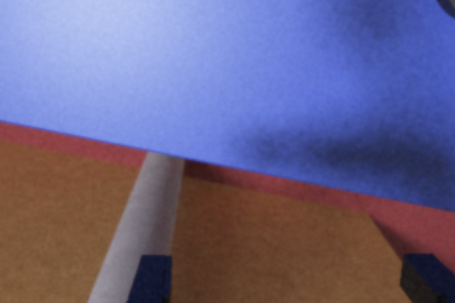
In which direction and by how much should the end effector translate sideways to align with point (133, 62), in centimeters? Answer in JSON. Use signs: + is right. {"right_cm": -6.8}
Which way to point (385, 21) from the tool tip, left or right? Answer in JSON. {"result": "right"}
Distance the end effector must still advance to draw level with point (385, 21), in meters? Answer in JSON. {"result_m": 0.186}
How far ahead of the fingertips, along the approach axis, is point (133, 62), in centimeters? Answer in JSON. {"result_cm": 19.3}
